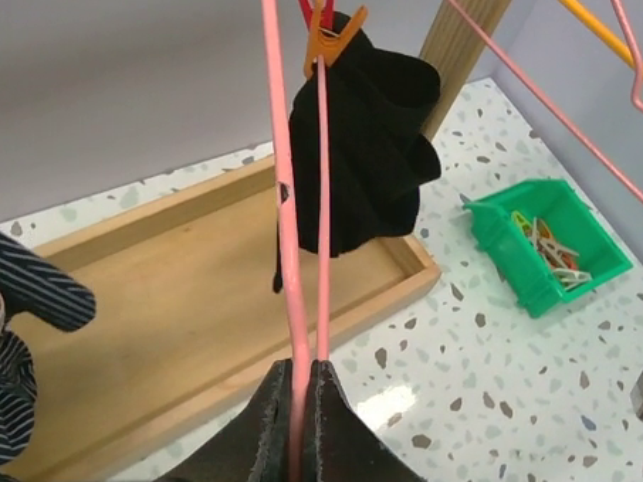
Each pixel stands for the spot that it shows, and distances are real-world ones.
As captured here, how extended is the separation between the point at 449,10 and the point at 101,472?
0.495m

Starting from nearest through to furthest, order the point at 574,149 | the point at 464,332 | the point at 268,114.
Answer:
the point at 464,332 < the point at 268,114 < the point at 574,149

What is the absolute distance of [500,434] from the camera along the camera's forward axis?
24.03 inches

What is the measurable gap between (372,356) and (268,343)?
0.397ft

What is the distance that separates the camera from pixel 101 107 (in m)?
0.583

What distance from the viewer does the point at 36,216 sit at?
65.7cm

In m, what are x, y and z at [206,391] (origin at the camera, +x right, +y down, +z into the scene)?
(-0.112, 0.148, 0.534)

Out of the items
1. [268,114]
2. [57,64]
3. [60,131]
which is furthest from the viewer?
[268,114]

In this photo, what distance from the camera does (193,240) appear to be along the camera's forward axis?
2.191 feet

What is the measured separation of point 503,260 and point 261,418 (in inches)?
25.84

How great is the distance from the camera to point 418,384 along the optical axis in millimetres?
626

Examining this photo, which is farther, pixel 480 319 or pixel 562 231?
pixel 562 231

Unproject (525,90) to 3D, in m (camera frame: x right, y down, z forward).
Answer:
(0.322, -0.237, 0.874)

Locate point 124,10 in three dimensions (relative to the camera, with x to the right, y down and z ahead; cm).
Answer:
(-17.5, -20.4, 50.7)

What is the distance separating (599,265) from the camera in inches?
27.50

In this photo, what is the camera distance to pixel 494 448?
0.600 metres

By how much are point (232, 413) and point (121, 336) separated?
145 mm

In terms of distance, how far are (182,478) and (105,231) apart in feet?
1.896

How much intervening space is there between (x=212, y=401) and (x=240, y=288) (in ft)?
0.503

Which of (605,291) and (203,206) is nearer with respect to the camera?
(203,206)

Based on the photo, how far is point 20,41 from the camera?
48.3cm

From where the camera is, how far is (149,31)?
53.8cm

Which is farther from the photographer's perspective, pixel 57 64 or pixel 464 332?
pixel 464 332
